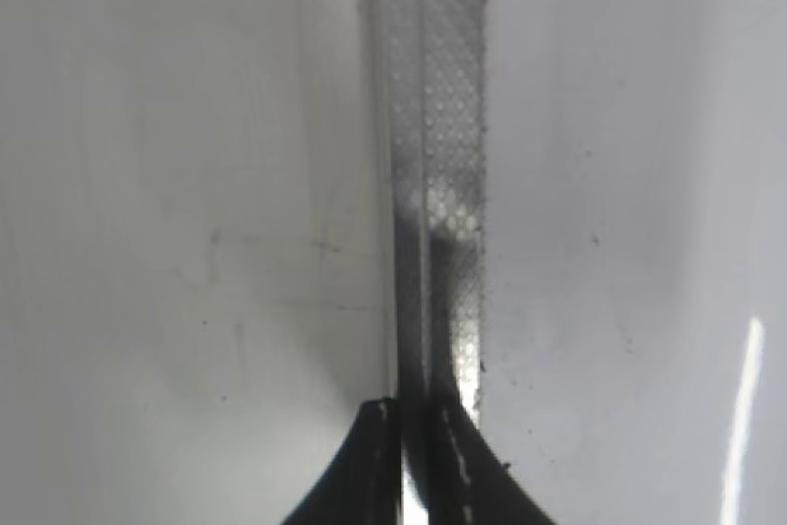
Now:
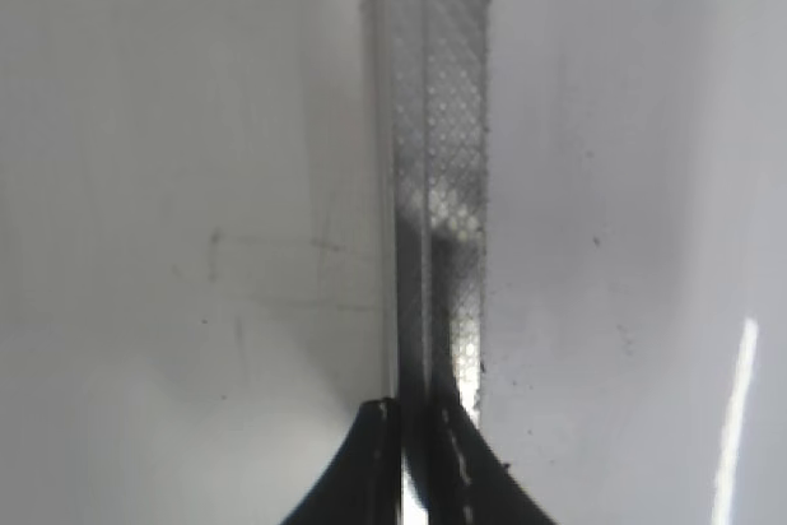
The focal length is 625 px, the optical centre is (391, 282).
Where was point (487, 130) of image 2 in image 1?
[484, 130]
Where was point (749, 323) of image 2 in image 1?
[754, 325]
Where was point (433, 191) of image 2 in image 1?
[431, 191]
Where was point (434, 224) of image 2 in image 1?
[433, 224]
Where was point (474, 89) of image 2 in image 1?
[471, 89]
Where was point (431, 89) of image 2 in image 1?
[428, 89]
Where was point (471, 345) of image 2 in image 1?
[471, 345]
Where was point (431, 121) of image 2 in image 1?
[428, 121]
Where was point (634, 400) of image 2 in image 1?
[636, 399]
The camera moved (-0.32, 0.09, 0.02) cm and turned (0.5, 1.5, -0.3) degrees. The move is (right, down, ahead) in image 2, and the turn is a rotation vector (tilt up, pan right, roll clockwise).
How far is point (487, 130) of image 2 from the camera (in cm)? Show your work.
Match in image 1: (484, 130)
Lens distortion: small
Without the rotation = (484, 130) rotated by (-0.5, -1.5, 0.3) degrees = (468, 137)
Parallax in x = 468 - 487 = -19 px
Pixels from centre = 468 - 391 = 77 px
Depth = (focal length · move right - pixels from centre · move ahead) / parallax = (625 · (-0.32) - 77 · 0.02) / (-19) = (-200 - 1.54) / (-19) = -201.54 / (-19) = 10.6 cm
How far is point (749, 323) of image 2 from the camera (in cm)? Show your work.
Match in image 1: (754, 325)
Lens distortion: small
Without the rotation = (754, 325) rotated by (-0.5, -1.5, 0.3) degrees = (732, 332)
Parallax in x = 732 - 749 = -17 px
Pixels from centre = 732 - 391 = 341 px
Depth = (focal length · move right - pixels from centre · move ahead) / parallax = (625 · (-0.32) - 341 · 0.02) / (-17) = (-200 - 6.82) / (-17) = -206.82 / (-17) = 12.2 cm
